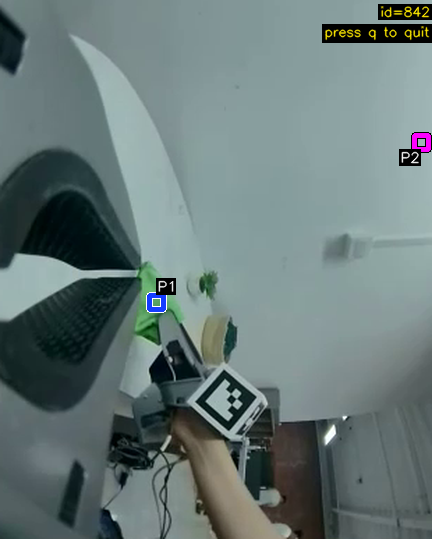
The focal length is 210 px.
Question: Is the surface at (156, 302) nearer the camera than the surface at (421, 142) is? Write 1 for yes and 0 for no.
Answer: 1

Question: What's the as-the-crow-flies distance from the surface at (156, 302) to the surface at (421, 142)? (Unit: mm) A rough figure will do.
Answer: around 854 millimetres

